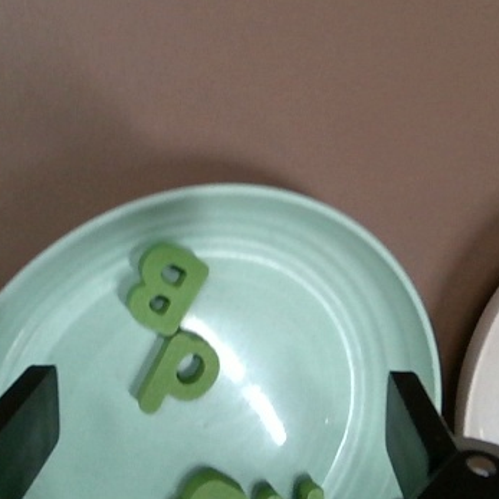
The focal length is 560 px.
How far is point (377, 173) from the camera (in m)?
0.251
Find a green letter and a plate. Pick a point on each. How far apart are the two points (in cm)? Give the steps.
Green letter: at (166, 380), depth ≈ 20.8 cm
Plate: at (307, 312), depth ≈ 23.6 cm
Gap across the image ≈ 5.8 cm
Depth gap = 23.6 - 20.8 = 2.8 cm
Straight-line distance = √(gap across the image² + depth gap²) = √(5.8² + 2.8²) = 6.4 cm
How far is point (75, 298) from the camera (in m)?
0.198
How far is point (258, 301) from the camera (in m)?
0.228
